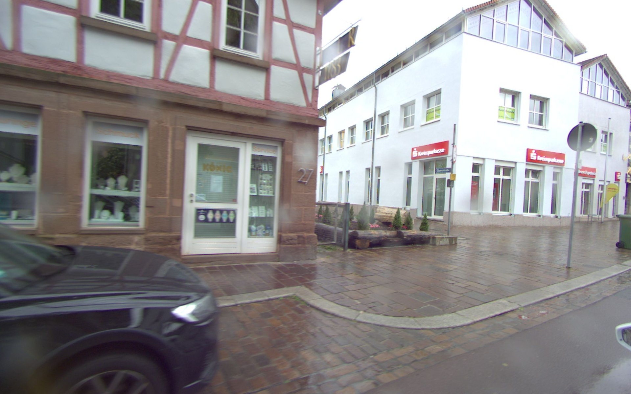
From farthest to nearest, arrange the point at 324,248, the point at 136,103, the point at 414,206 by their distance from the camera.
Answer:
the point at 414,206, the point at 324,248, the point at 136,103

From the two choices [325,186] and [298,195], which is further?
[325,186]

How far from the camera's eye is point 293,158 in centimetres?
657

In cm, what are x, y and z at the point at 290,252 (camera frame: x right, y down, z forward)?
(-56, 104, 656)

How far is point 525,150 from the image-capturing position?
669 inches

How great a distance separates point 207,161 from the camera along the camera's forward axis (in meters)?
6.07

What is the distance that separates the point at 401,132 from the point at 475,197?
18.9ft

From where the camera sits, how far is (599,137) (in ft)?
80.0

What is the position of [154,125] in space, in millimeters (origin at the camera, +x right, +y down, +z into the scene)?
(-2729, -1192, 5423)

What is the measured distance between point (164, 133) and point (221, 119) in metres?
0.98

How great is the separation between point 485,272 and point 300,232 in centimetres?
1318

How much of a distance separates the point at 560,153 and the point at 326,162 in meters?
18.2

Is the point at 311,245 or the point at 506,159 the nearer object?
the point at 311,245

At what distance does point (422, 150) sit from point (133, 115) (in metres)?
15.0

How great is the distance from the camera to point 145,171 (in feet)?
17.6

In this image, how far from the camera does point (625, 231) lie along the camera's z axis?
1042cm

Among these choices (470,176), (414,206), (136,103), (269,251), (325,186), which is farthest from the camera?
(325,186)

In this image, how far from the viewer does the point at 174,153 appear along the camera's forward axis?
5578 mm

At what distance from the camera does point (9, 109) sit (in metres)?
4.73

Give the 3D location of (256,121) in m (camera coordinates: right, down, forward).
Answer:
(-1.18, -1.43, 6.18)

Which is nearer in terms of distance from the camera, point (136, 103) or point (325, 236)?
point (136, 103)

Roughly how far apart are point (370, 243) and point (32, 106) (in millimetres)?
7502

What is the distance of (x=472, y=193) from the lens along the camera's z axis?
16.4 m
